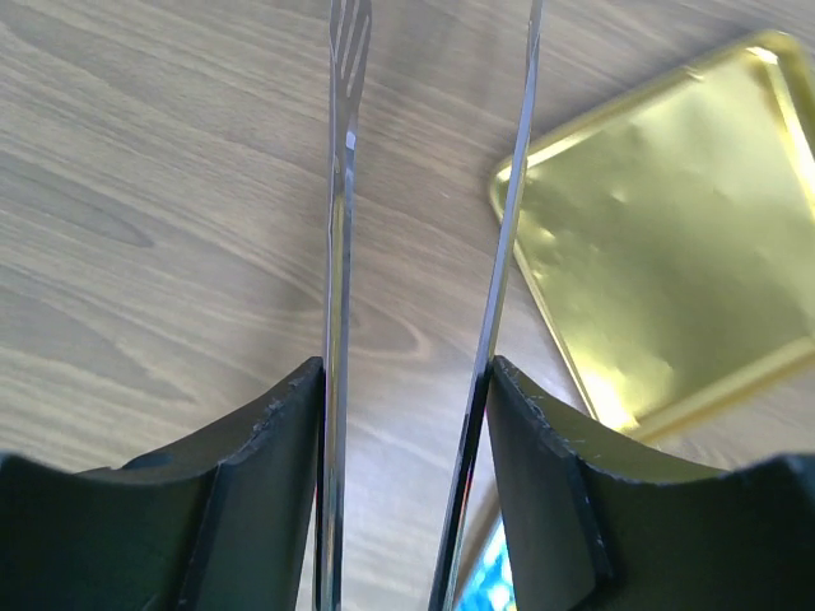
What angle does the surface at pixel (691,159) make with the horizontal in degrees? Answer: 0
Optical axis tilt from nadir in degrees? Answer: 7
